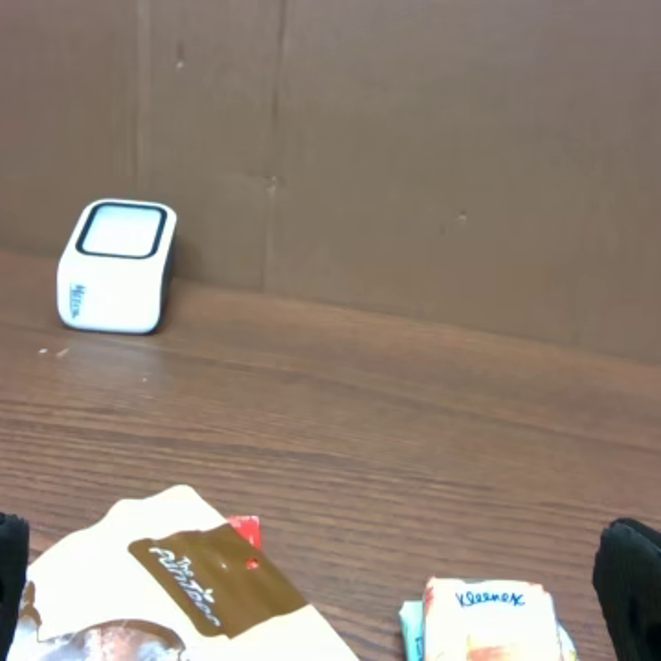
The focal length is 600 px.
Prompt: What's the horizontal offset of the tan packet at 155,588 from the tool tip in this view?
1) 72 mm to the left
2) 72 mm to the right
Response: 1

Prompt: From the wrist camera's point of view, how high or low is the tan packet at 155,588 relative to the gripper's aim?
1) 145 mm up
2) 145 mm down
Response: 2

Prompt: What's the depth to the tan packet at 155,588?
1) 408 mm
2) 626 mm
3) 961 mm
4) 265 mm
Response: 4

